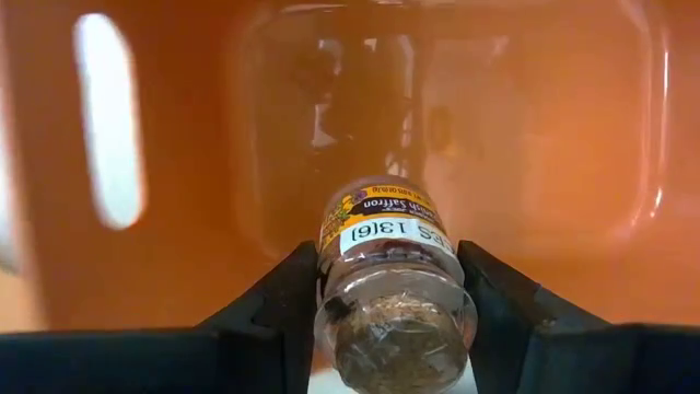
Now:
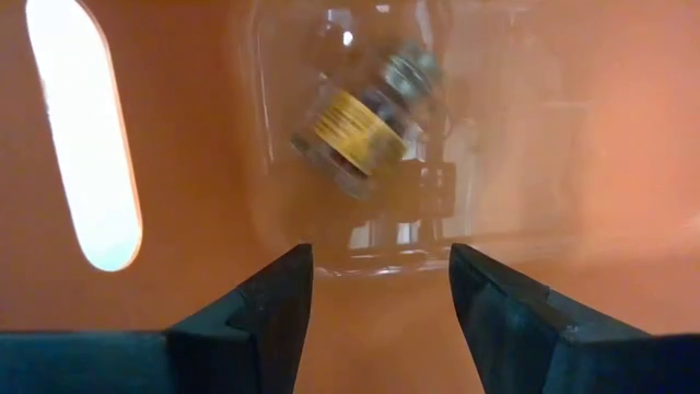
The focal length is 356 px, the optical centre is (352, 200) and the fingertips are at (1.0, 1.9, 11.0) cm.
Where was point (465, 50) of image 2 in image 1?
[443, 83]
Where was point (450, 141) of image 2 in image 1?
[429, 164]
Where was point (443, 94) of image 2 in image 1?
[422, 119]
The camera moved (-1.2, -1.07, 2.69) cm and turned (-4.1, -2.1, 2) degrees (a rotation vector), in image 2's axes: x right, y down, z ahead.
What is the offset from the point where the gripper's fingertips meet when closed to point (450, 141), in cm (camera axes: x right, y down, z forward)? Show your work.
In image 1: (429, 164)
Lens distortion: small
Without the rotation = (429, 164) rotated by (4.1, 2.1, -2) degrees = (442, 135)
Shift in x = 442 − 450 = -8 px, too small to triangulate
Depth by eye ≈ 16.9 cm
Right of the camera = (x − centre x) × depth / focal length = (450 − 352) × 16.9 / 356 = 4.7 cm
Down from the camera = (y − centre y) × depth / focal length = (141 − 200) × 16.9 / 356 = -2.8 cm
Offset = (right, down, depth) − fingertips = (4.7, -2.8, 16.9) − (1.0, 1.9, 11.0) = (3.7, -4.7, 5.9) cm
Would the fingertips close on that exact spot? no
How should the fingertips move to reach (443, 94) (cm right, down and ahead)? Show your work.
In image 1: (422, 119)
Lens distortion: small
Without the rotation = (422, 119) rotated by (4.1, 2.1, -2) degrees = (434, 88)
Shift in x = 434 − 443 = -9 px, too small to triangulate
Depth by eye ≈ 16.4 cm
Right of the camera = (x − centre x) × depth / focal length = (443 − 352) × 16.4 / 356 = 4.2 cm
Down from the camera = (y − centre y) × depth / focal length = (94 − 200) × 16.4 / 356 = -4.9 cm
Offset = (right, down, depth) − fingertips = (4.2, -4.9, 16.4) − (1.0, 1.9, 11.0) = (3.2, -6.8, 5.4) cm
Would the fingertips close on that exact spot? no
